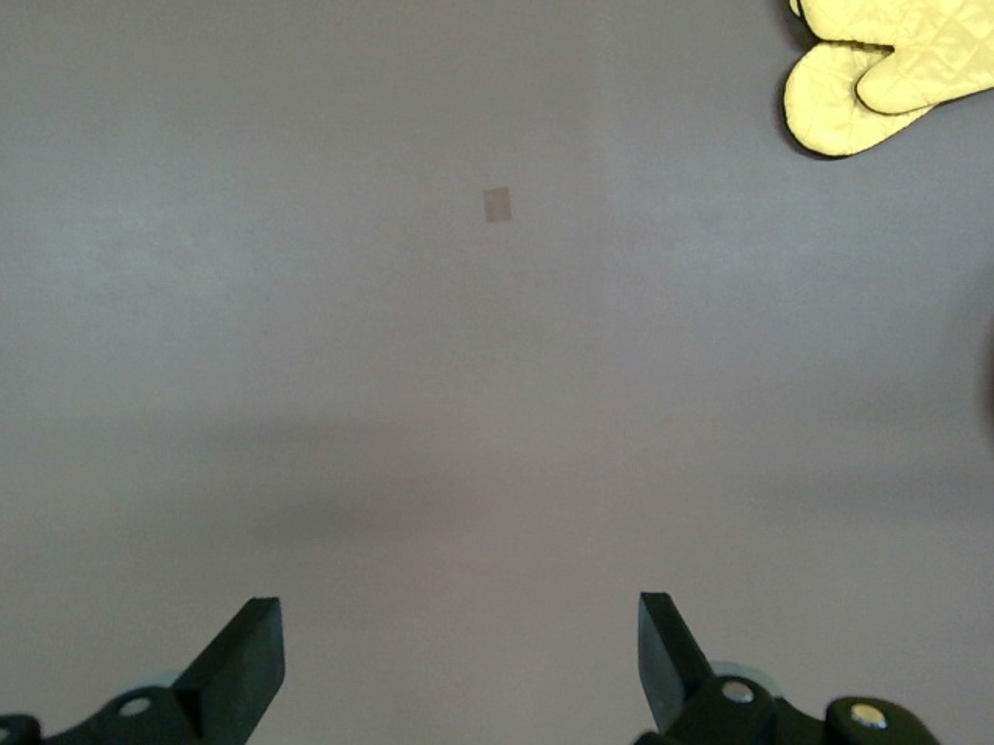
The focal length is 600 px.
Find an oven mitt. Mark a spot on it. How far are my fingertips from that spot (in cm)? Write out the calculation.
Where the fingertips would meet: at (464, 606), depth ≈ 16.4 cm
Oven mitt: at (830, 120), depth ≈ 52.1 cm
Ahead = object depth - fingertip depth = 52.1 - 16.4 = 35.7 cm
Right of the fingertips ≈ 29.7 cm
Down from the fingertips ≈ -28.9 cm
Distance = sqrt(ahead^2 + right^2 + down^2) = sqrt(35.7^2 + 29.7^2 + (-28.9)^2) = 54.7 cm
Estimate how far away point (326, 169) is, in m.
0.55
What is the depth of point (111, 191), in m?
0.56
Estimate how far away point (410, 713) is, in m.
0.61
